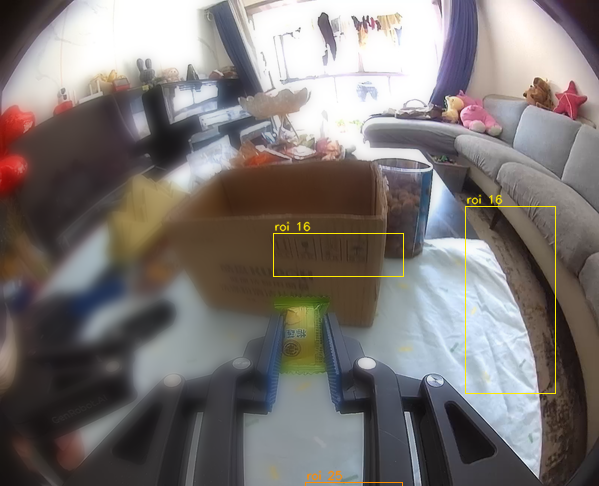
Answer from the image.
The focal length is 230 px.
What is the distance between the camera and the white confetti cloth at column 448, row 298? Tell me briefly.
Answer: Roughly 26.4 cm.
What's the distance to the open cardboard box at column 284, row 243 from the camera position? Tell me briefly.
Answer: Looks like 19.5 cm.
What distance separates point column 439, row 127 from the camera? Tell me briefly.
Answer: Roughly 133.9 cm from the viewpoint.
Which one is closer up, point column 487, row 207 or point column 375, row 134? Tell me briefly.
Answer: Going with point column 487, row 207.
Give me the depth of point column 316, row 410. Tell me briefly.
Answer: 18.8 cm or so.
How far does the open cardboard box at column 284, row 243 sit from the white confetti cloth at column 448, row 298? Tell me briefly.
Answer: 23.4 cm or so.
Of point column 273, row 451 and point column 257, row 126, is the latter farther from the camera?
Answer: yes
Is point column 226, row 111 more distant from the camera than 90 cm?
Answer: yes
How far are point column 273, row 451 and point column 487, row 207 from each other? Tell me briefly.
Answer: 167.2 cm or so.
